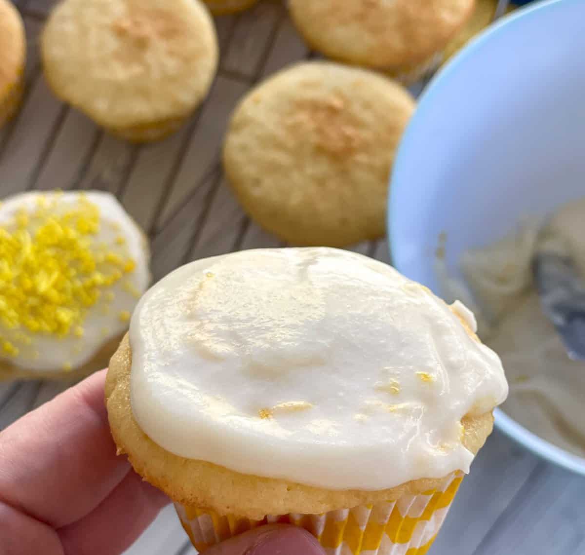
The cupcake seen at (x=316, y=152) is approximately 2.3 inches in width.
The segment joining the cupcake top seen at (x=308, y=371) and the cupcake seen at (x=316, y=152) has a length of 5.6 inches.
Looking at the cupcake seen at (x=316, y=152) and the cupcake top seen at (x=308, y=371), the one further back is the cupcake.
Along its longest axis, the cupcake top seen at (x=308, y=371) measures 2.7 inches.
